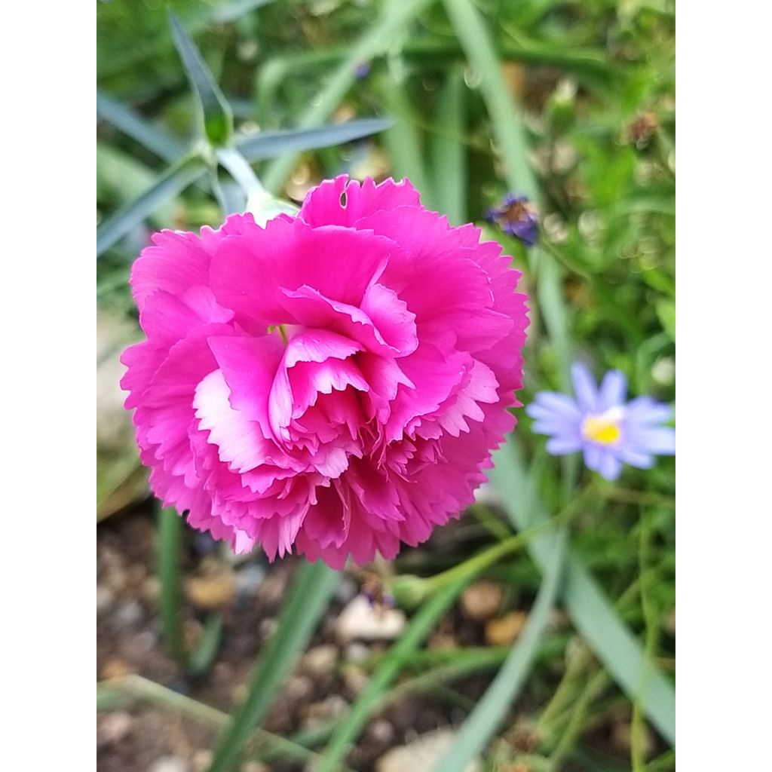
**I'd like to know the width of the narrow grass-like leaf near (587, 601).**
0.007 meters

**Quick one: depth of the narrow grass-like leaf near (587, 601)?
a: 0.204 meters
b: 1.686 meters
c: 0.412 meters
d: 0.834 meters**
a

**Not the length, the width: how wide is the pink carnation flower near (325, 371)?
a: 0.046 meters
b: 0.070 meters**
a

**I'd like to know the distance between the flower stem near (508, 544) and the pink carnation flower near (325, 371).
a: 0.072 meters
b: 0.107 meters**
a

